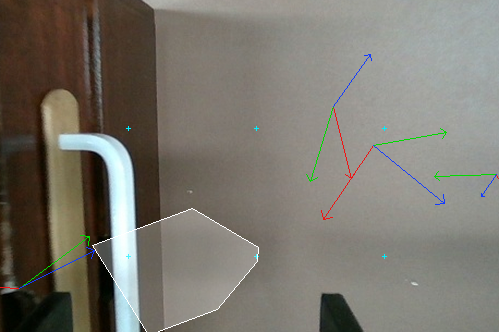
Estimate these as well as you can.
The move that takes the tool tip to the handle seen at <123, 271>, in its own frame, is 4 centimeters left, 0 centimeters up and 3 centimeters forward.
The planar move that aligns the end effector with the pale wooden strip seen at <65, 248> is 6 centimeters left and 2 centimeters up.
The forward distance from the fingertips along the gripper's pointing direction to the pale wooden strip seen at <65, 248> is 4 centimeters.
